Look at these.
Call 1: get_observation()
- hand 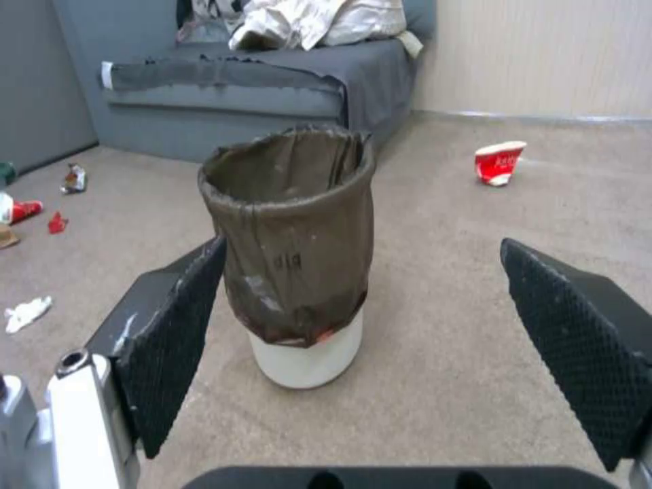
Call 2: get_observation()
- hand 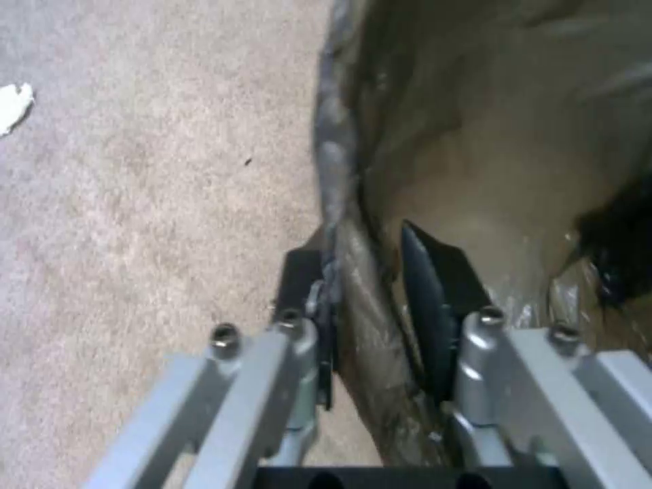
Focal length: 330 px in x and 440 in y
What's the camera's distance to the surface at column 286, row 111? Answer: 44.5 centimetres.
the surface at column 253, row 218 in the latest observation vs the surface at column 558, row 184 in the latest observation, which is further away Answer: The surface at column 253, row 218 in the latest observation.
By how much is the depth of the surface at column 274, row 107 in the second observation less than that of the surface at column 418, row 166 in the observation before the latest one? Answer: 68.8 centimetres.
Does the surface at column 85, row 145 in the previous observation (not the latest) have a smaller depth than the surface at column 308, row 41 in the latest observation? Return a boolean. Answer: False
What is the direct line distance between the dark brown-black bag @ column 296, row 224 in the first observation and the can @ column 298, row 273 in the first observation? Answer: 5.1 centimetres.
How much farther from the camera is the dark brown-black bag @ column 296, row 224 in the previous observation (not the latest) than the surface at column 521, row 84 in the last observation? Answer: 19.5 centimetres.
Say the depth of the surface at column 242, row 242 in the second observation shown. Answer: 38.0 centimetres.
